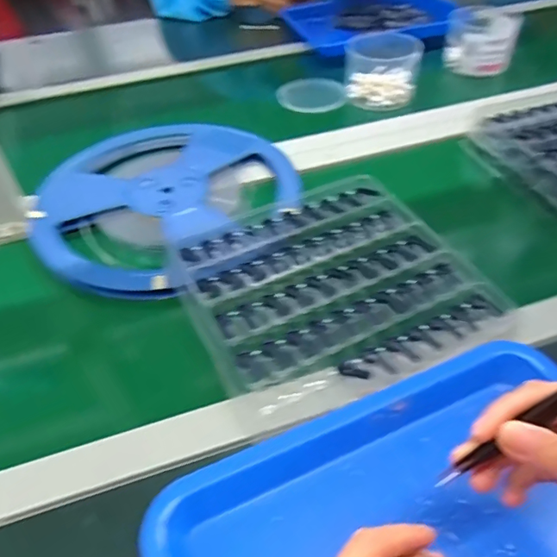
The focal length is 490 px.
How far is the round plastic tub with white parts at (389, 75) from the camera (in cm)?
78.4
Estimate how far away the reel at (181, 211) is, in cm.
61.1
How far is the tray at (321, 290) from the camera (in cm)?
48.8
